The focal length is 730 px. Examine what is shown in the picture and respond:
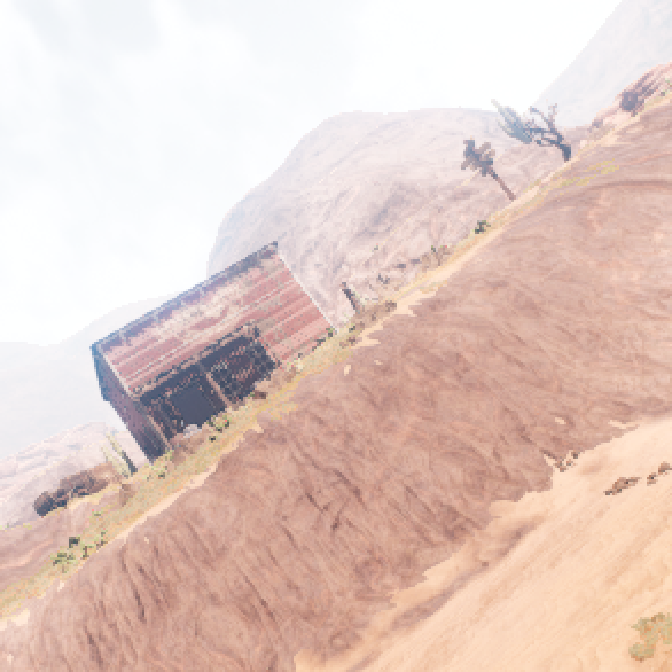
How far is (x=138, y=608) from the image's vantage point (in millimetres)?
14581

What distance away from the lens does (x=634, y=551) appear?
25.1ft

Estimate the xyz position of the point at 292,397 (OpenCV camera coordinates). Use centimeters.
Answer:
(-113, 161, 1808)

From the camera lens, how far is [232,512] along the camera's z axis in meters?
15.2

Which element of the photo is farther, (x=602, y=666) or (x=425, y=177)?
(x=425, y=177)

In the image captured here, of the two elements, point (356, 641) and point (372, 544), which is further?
point (372, 544)

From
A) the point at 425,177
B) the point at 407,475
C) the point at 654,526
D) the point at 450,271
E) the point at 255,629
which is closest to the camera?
the point at 654,526

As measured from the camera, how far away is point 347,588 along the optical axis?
544 inches

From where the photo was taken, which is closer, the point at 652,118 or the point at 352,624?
the point at 352,624

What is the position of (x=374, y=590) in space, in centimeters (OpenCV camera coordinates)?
(70, 484, 1350)

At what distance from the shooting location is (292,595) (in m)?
14.0

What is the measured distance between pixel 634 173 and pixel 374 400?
33.3ft

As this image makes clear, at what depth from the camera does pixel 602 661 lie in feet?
18.5

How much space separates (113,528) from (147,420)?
14.0m

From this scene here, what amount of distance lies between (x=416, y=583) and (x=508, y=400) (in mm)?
4561

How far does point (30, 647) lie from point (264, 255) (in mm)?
24053

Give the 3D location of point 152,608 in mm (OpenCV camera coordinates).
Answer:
(-3813, 5674, 14467)

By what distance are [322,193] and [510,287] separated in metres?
55.2

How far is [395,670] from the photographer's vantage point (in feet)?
31.1

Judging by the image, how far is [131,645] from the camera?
14159mm

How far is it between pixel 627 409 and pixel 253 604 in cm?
815

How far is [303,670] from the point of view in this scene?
12.4 meters

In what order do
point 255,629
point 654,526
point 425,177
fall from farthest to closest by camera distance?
point 425,177, point 255,629, point 654,526
